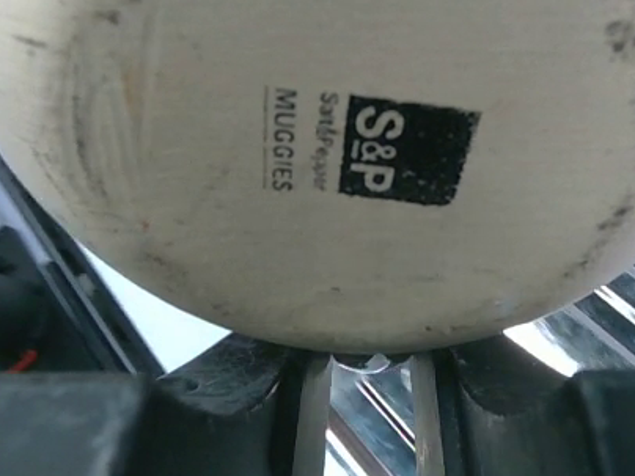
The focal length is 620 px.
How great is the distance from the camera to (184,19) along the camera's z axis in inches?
2.28

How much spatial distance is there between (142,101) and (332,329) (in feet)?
0.132

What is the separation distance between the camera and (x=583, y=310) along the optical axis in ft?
1.228

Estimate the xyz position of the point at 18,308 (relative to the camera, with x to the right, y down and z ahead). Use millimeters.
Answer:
(-224, 52, 496)

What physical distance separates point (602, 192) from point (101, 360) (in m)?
0.476

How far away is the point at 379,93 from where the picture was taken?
0.202ft

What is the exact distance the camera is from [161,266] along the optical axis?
0.085 m

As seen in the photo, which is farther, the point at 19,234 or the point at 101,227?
the point at 19,234

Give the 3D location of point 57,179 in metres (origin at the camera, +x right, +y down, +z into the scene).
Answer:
(-0.031, -0.007, 0.076)

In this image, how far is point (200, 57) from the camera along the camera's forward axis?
6.1 centimetres

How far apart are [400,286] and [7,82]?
0.166 feet

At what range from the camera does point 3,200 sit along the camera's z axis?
1.972 feet

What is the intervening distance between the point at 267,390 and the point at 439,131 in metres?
0.036

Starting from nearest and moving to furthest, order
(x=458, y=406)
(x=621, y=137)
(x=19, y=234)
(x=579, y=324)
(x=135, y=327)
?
1. (x=458, y=406)
2. (x=621, y=137)
3. (x=579, y=324)
4. (x=135, y=327)
5. (x=19, y=234)

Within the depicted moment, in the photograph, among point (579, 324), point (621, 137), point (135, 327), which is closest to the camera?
point (621, 137)

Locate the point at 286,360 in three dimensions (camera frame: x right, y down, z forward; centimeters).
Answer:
(-0.4, 1.7, 8.8)

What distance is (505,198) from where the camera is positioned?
0.068 meters

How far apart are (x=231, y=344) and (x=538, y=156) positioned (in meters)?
0.049

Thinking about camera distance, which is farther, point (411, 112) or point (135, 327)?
point (135, 327)

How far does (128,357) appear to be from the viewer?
1.601 ft

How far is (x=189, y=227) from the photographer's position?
0.078 meters

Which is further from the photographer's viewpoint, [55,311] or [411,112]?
[55,311]
